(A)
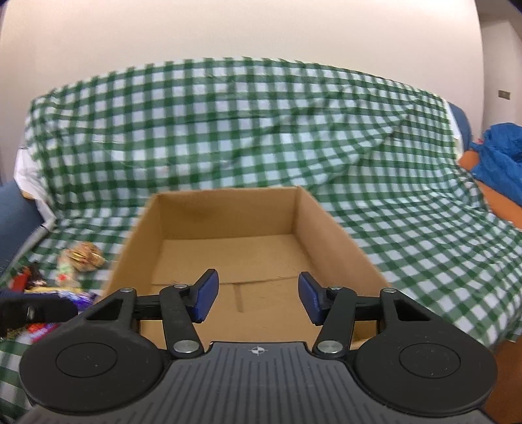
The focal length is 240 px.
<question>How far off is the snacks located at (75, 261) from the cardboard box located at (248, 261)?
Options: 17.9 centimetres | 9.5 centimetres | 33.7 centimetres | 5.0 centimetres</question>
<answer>33.7 centimetres</answer>
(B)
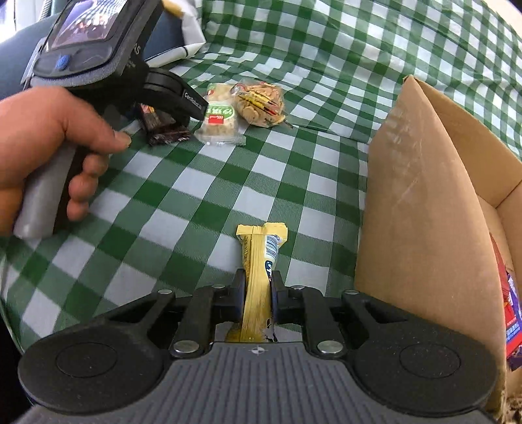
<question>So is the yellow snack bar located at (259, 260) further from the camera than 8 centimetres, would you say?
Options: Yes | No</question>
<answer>Yes</answer>
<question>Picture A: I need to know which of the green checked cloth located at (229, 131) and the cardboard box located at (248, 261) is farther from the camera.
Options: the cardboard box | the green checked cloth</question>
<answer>the green checked cloth</answer>
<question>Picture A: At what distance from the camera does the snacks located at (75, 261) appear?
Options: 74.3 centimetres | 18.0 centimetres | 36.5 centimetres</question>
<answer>36.5 centimetres</answer>
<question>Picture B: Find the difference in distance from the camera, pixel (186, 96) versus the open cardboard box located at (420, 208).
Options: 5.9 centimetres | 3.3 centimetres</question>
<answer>5.9 centimetres</answer>
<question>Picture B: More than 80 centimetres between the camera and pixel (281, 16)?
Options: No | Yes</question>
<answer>No</answer>
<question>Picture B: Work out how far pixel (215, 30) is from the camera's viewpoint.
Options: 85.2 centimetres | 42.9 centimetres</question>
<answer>42.9 centimetres</answer>
